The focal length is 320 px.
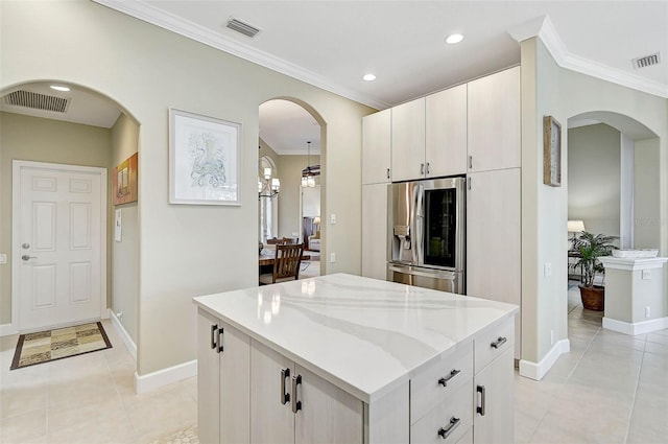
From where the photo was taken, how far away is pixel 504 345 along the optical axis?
1.53 meters

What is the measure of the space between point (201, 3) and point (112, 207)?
3.17 metres

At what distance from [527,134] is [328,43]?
190 cm

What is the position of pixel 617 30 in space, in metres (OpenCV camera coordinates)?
(2.35, -1.58, 2.67)

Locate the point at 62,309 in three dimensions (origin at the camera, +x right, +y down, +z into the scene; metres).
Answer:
(-3.47, 1.12, 4.11)

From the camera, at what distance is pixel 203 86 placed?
2775 millimetres

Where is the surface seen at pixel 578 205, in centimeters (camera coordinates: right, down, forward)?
(467, -32, 614)

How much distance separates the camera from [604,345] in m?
3.40

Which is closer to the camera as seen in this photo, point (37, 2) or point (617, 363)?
point (37, 2)

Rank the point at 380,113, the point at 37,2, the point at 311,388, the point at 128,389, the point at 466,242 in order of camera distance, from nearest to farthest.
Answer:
the point at 311,388, the point at 37,2, the point at 128,389, the point at 466,242, the point at 380,113

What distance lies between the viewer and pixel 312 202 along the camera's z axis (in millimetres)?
9570

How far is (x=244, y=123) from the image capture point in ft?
10.0

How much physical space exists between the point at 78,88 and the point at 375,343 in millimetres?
2590

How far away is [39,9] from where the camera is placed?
6.70ft

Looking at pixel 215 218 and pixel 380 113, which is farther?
pixel 380 113

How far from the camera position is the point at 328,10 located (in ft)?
8.00

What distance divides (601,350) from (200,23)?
4.81 m

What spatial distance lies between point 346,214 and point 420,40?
6.51 ft

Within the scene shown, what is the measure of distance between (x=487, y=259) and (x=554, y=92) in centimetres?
168

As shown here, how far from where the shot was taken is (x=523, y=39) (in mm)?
2682

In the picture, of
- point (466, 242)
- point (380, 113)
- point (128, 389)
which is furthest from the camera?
point (380, 113)

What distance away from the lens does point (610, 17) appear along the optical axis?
2486 mm
